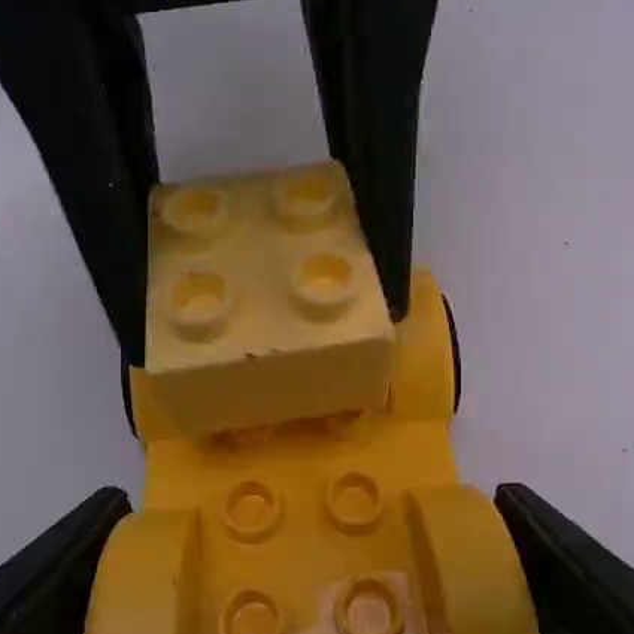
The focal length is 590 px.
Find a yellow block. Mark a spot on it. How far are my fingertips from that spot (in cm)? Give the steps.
Where the fingertips would meet: at (317, 519), depth ≈ 9.5 cm
Yellow block: at (270, 328), depth ≈ 7.8 cm
Forward = object depth − fingertip depth = 7.8 − 9.5 = -1.7 cm
Right of the fingertips ≈ -0.6 cm
Down from the fingertips ≈ -3.2 cm
Distance = √(forward² + right² + down²) = √((-1.7)² + (-0.6)² + (-3.2)²) = 3.7 cm
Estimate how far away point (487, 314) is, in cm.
14.2
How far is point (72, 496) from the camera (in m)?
0.115
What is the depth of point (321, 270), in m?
0.082
